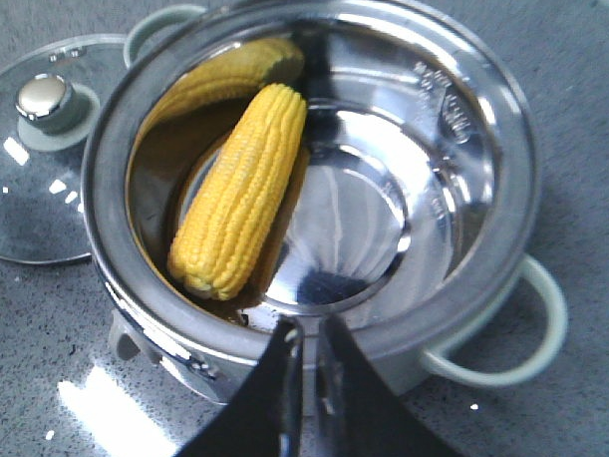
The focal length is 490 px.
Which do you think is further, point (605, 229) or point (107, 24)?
point (107, 24)

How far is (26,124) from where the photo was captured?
39.7cm

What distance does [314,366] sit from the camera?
0.704 feet

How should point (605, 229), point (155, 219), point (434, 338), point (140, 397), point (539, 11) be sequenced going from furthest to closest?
point (539, 11) > point (605, 229) > point (140, 397) > point (155, 219) > point (434, 338)

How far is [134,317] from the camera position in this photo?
23.0 centimetres

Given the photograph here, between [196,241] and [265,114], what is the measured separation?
0.334ft

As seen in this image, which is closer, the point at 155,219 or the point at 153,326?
the point at 153,326

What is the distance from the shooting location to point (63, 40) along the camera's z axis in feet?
1.599

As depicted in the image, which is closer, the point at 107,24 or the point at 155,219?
the point at 155,219

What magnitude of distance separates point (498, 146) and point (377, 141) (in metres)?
0.106

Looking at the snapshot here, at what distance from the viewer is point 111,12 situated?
507 mm

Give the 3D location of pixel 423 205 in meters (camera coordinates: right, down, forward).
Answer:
(0.079, -0.016, 0.323)

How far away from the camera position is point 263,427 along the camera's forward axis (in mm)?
72

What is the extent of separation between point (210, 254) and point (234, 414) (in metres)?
0.201

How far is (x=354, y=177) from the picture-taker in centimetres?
35.3

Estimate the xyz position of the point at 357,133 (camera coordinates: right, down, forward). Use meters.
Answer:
(0.038, -0.069, 0.350)

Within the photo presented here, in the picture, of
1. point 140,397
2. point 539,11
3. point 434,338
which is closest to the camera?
point 434,338

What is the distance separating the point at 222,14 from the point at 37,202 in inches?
8.93

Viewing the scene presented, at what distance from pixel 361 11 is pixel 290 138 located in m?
0.090

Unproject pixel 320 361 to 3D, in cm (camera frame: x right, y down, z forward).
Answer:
(0.3, 2.8, 10.4)

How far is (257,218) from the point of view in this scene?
29.2cm

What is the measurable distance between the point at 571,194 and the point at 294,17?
25.6cm

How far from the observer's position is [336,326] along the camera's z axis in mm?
107
